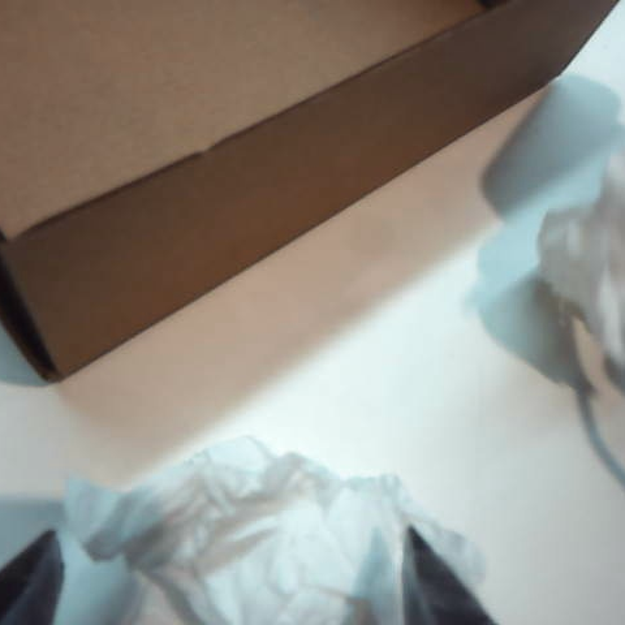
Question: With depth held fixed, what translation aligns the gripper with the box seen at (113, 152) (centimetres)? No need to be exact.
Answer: Left by 4cm / up by 4cm

